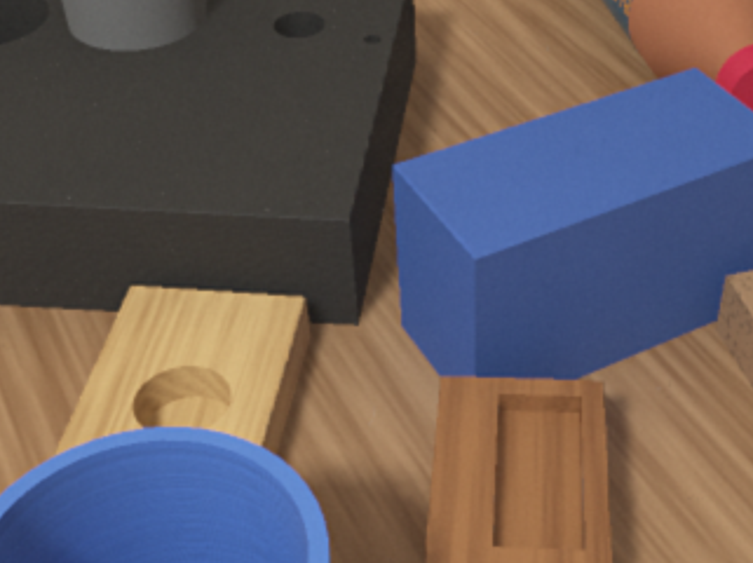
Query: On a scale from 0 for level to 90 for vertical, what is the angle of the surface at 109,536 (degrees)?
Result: 88°
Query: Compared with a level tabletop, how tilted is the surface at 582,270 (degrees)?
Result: 90°
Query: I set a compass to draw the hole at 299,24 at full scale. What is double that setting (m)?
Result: 0.020 metres
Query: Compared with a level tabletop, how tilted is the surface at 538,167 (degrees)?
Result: 0°
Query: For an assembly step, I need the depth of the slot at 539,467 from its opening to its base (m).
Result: 0.007 metres
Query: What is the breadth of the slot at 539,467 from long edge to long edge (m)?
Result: 0.024 metres
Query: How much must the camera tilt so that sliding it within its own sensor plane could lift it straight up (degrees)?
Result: 41°
